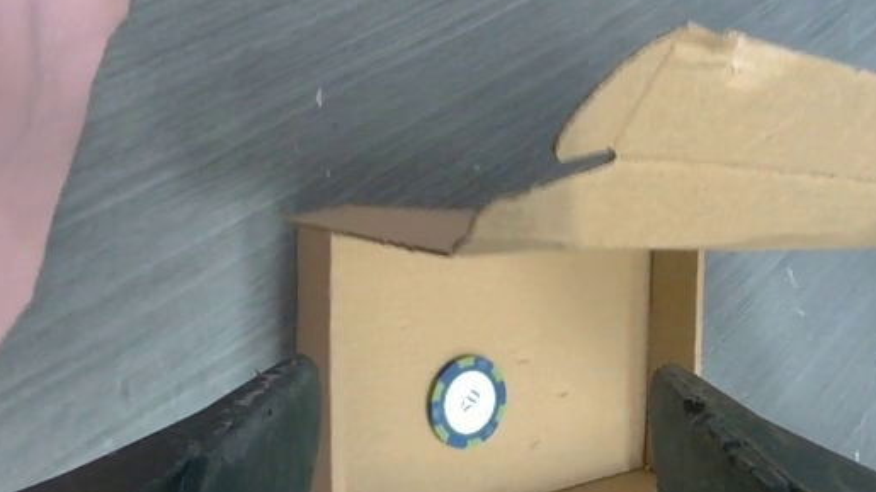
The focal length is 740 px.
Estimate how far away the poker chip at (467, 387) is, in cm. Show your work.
True span ≈ 3.9 cm
Opposite edges: (467, 356), (467, 446)
Span in pixels = 446 - 356 = 90 px
Distance from the camera = focal length · true span / span in pixels = 740 · 3.9 / 90 = 32.1 cm
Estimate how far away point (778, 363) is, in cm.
47.5
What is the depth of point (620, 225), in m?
0.169
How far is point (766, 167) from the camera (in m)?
0.182
